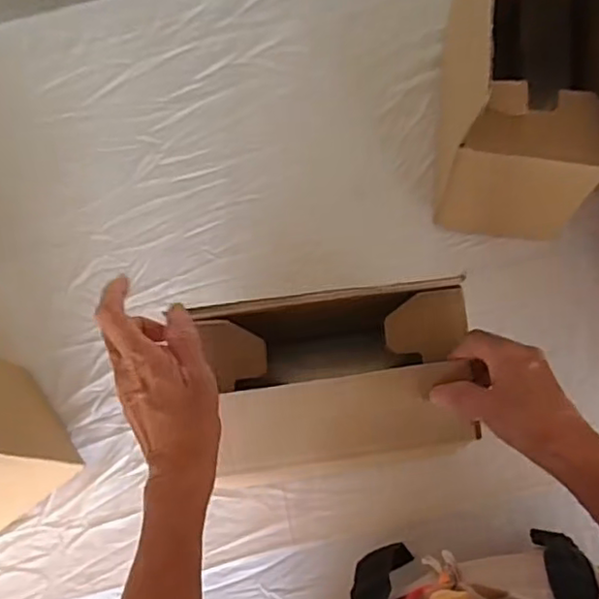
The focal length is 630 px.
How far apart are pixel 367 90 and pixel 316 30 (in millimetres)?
96

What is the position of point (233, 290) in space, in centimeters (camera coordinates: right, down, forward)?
(-6.8, -0.1, 71.3)

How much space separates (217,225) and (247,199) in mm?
46

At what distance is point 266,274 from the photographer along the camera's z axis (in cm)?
71.7

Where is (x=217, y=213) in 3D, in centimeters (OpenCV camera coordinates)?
(-8.6, -8.5, 74.8)

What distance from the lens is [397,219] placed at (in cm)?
71.7

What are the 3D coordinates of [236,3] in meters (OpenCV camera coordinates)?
(-0.066, -0.335, 0.829)

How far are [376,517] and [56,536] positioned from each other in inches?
13.14

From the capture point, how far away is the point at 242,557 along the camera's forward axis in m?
0.619

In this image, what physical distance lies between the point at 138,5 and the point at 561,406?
2.345 feet

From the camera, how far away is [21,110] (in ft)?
2.657

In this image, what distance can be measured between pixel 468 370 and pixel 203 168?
431 mm

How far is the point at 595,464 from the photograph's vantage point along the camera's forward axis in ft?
1.190

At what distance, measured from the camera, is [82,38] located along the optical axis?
2.785ft

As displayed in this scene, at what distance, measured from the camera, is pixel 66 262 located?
2.492 feet

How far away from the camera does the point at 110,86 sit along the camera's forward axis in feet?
2.671

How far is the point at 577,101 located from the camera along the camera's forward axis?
1.794 feet
